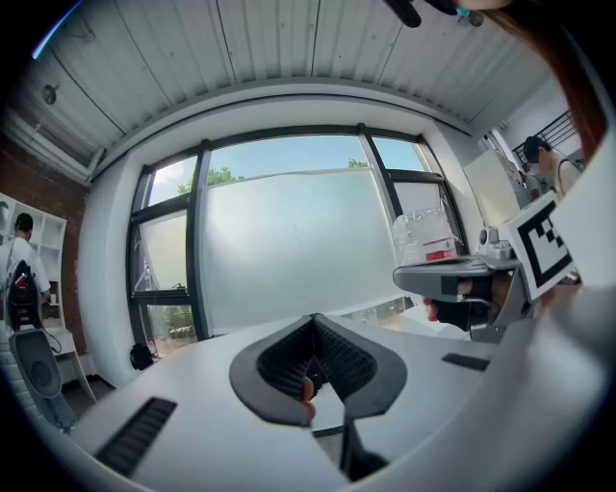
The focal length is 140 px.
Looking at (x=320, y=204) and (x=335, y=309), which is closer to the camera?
(x=335, y=309)

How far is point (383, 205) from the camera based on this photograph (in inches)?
47.43

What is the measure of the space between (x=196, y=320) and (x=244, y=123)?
175.4 cm

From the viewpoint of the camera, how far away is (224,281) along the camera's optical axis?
1007 millimetres

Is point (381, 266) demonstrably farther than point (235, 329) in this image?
Yes

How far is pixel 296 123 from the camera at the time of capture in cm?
122.0

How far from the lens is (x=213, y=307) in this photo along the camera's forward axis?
963 millimetres

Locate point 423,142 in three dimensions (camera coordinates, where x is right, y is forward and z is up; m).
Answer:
(1.481, 1.355, 1.327)

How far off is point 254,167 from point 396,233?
1.249 metres

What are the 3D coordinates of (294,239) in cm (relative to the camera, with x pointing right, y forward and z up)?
(-11.7, 110.0, 3.9)

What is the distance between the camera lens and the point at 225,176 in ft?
3.794

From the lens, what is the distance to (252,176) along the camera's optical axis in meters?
1.171

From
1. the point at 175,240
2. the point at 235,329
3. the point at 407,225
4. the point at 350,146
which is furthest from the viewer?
the point at 350,146

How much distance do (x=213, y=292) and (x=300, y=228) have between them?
0.859 meters

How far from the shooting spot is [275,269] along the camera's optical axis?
1052mm

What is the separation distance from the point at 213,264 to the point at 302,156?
4.044 feet

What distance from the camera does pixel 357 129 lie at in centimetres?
130.4

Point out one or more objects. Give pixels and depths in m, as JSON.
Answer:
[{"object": "container", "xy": [423, 238], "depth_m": 0.542}]
